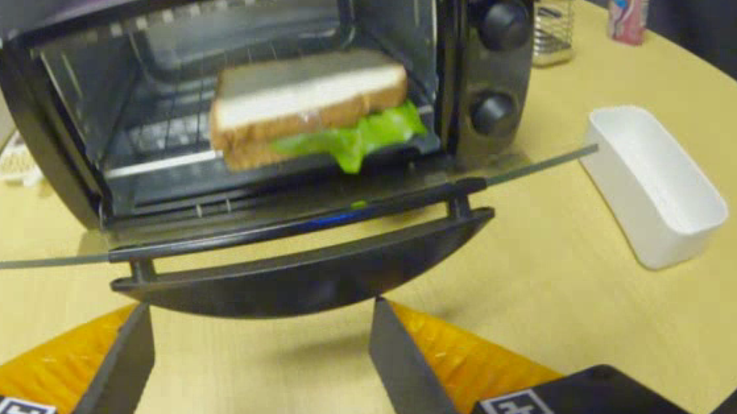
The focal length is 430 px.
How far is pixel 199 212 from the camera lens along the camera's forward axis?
0.297 m

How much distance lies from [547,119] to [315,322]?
30.9 cm

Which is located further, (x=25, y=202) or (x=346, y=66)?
(x=25, y=202)

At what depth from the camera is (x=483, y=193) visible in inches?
12.99

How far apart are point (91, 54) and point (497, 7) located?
0.922 ft

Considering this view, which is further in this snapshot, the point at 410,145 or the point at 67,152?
the point at 410,145

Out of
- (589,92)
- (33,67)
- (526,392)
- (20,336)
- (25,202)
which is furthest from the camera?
(589,92)

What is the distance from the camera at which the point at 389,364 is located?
136mm

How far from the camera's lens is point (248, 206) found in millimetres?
303

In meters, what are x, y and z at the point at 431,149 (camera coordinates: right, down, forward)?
(0.047, -0.046, 0.313)

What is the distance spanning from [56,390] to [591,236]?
1.057 ft

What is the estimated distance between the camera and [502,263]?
0.282 meters

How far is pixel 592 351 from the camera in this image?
226 mm

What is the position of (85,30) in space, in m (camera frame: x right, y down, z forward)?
(-0.146, -0.103, 0.172)

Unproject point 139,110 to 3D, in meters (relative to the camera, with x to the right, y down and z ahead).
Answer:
(-0.198, -0.094, 0.329)

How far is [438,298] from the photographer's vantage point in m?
0.264

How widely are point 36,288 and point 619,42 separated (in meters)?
0.791

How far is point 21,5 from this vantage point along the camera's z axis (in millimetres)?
477

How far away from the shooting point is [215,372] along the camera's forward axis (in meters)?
0.223

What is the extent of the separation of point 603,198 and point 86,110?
397mm

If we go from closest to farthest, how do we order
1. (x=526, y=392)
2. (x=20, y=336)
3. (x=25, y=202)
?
(x=526, y=392), (x=20, y=336), (x=25, y=202)

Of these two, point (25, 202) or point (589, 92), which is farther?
point (589, 92)

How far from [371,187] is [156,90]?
23.1 cm
